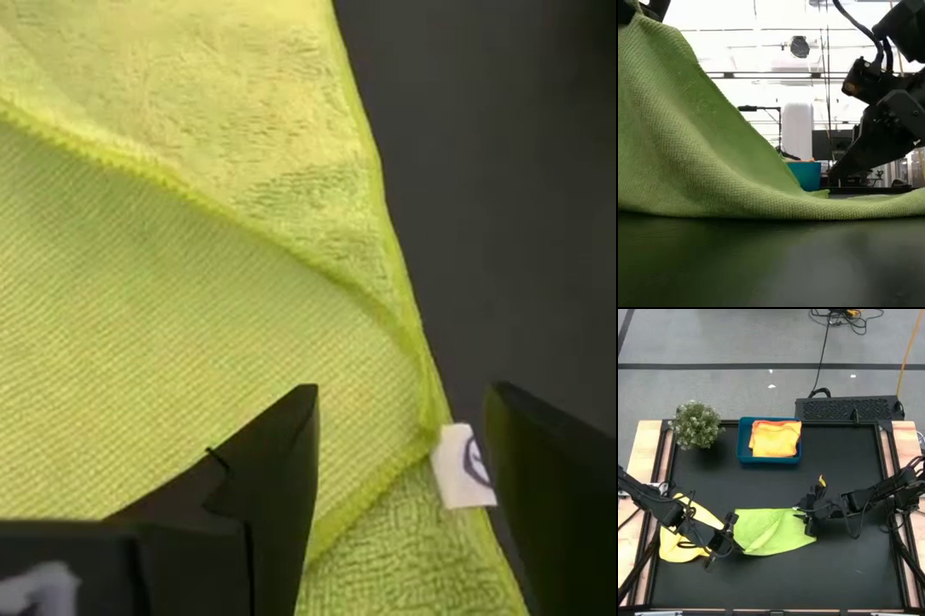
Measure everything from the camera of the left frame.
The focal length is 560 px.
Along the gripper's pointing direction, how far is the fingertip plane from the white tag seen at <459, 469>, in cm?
1.9cm
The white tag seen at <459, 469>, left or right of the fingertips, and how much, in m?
Right by 0.017m
